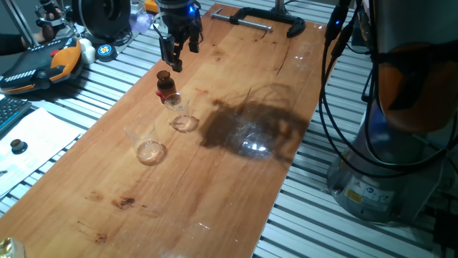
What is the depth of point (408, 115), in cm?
48.2
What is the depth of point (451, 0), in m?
0.41
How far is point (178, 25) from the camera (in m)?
0.71
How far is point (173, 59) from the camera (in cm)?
75.3
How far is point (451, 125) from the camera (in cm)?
46.9
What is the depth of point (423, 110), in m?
0.47
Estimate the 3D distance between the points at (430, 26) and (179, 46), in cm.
49.9
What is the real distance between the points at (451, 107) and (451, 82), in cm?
3.6
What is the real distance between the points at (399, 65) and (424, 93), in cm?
5.1
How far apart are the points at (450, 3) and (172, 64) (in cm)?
55.3
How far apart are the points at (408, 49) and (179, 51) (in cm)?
48.0
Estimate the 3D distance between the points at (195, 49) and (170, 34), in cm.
12.5
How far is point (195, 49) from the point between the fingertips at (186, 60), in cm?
4.2
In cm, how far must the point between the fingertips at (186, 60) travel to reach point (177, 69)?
5.3
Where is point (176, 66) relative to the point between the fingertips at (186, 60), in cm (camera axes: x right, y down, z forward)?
-1.8, 2.3, -4.8
